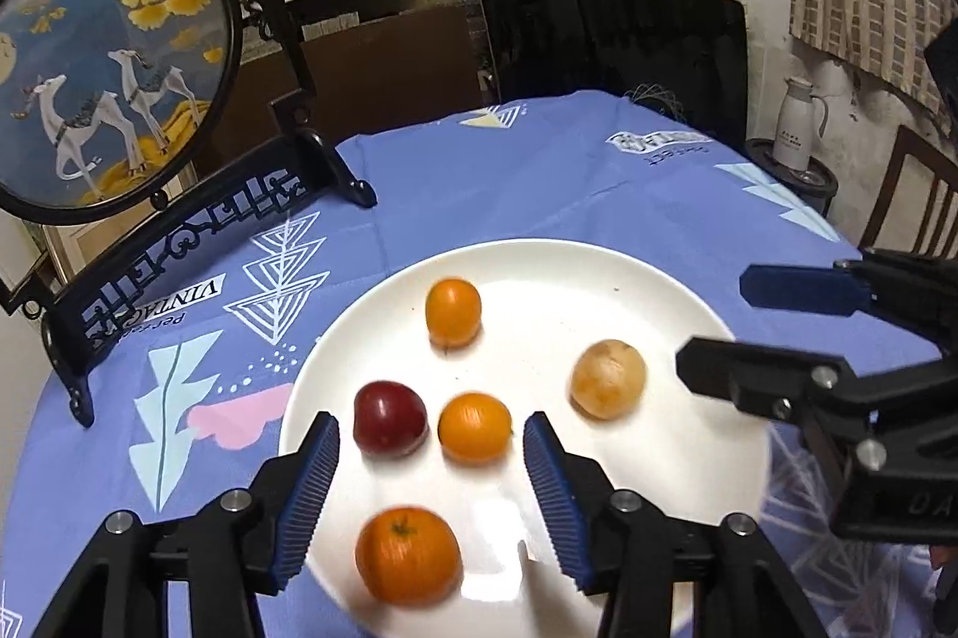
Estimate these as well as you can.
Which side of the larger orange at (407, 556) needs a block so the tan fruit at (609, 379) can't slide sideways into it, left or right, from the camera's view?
Right
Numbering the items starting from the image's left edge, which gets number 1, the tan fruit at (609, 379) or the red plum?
The red plum
